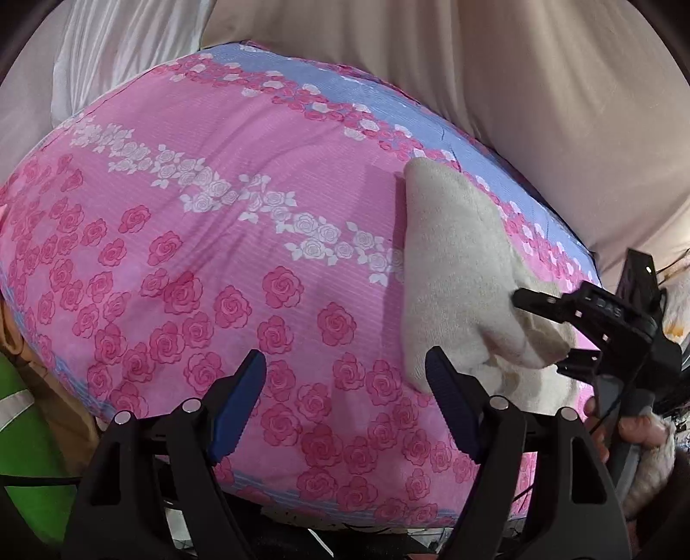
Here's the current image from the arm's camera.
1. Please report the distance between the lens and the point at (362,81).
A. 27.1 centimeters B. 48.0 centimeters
B.
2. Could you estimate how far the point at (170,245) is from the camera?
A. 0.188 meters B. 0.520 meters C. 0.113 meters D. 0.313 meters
A.
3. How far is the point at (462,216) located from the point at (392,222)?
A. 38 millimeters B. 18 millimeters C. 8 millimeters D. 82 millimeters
D.
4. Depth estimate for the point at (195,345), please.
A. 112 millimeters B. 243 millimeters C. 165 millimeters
C.
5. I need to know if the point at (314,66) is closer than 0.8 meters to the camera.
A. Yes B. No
A.
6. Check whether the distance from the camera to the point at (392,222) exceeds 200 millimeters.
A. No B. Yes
B.
